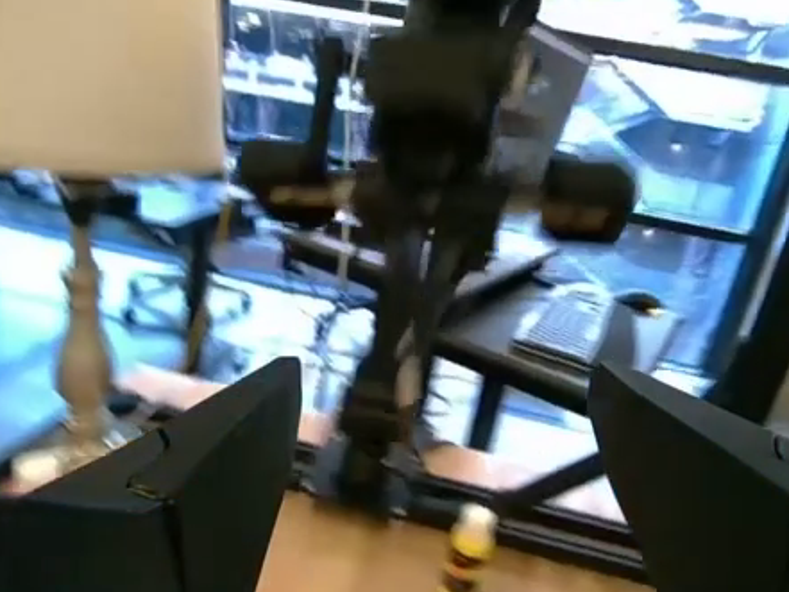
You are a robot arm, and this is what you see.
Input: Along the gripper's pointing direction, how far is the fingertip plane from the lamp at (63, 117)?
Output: About 0.336 metres along the axis.
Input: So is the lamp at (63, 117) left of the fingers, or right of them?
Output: I'd say left.
